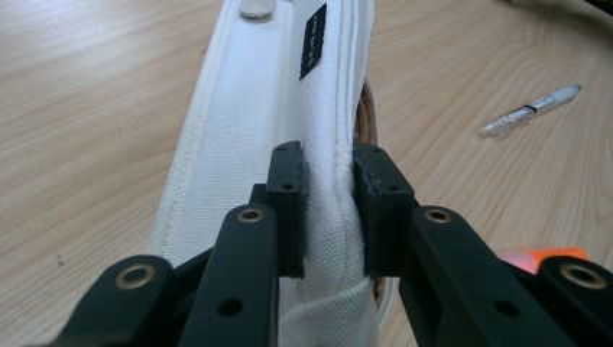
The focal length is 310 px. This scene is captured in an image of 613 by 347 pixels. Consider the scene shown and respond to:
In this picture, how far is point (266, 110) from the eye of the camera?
196 millimetres

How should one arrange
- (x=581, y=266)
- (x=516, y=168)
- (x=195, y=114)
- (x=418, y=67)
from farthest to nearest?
(x=418, y=67) > (x=516, y=168) > (x=195, y=114) > (x=581, y=266)

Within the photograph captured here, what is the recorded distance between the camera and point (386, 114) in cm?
23.5

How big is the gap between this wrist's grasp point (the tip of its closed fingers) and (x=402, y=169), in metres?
0.113

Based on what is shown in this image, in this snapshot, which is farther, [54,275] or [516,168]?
[516,168]

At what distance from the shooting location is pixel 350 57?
12.5 centimetres

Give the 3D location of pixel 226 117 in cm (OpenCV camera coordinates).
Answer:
(-5.0, -3.5, 19.4)

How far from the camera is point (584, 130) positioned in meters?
0.273

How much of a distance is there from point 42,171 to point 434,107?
26.1cm

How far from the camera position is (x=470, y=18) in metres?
0.337

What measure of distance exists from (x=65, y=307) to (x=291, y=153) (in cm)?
12.4

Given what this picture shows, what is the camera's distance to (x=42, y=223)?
0.151 meters

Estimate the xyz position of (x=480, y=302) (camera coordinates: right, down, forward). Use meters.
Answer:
(0.028, 0.021, 0.051)

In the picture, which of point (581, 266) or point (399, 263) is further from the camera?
point (399, 263)

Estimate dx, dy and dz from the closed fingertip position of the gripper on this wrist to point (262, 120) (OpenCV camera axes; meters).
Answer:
(-0.037, -0.034, 0.081)

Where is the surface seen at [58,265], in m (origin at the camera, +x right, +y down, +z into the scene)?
(-0.114, 0.042, 0.143)

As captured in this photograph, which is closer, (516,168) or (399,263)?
(399,263)

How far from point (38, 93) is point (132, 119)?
0.057 meters

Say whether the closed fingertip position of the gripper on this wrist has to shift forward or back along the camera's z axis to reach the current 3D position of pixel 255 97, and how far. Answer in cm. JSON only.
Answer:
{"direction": "forward", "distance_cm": 9.0}

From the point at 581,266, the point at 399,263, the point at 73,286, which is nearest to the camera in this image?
the point at 581,266

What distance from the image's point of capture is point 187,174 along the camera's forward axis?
0.175m

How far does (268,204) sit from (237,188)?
0.095 metres

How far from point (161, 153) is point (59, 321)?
3.61 inches

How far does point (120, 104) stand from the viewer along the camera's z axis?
0.194 metres

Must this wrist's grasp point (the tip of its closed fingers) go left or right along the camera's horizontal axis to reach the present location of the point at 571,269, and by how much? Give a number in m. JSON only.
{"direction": "right", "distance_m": 0.042}

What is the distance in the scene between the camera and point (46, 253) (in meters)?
0.145
